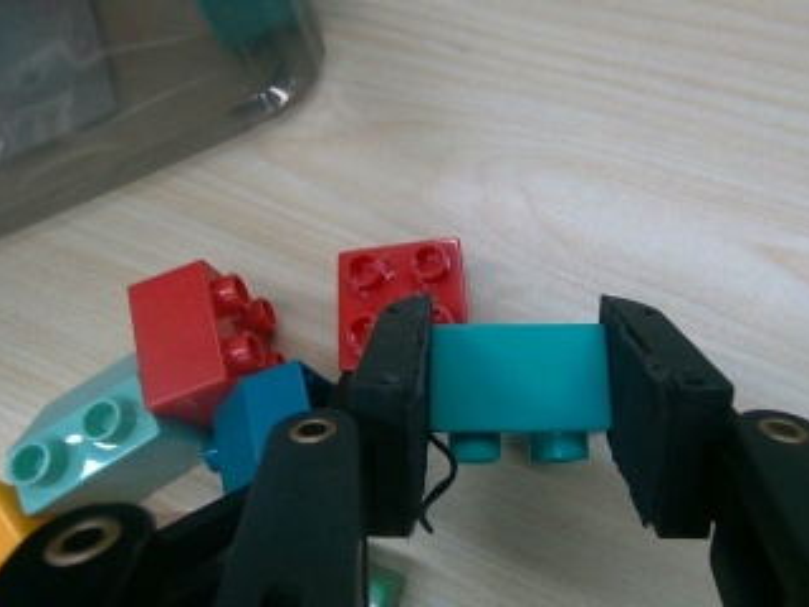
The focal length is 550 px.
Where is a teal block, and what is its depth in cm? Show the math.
Location: (97, 453)
Edge pixels: (22, 496), (153, 416)
Apparent span = sqrt((153 - 22)^2 + (496 - 416)^2) = 153 px
Actual span: about 3.1 cm
Depth = focal length * actual span / apparent span = 550 * 3.1 / 153 = 11.1 cm
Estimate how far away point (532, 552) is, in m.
0.129
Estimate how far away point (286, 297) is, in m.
0.159
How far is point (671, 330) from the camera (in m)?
0.087
